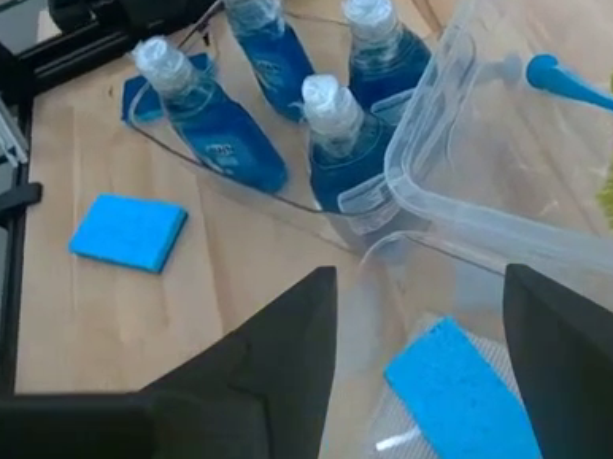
Which direction, right or left, would the blue sponge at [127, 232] travel in this view if relocated farther from the gripper on the same side? Left.
Would a sideways shift to the camera's right take the gripper toward or away from the blue sponge? Away from.
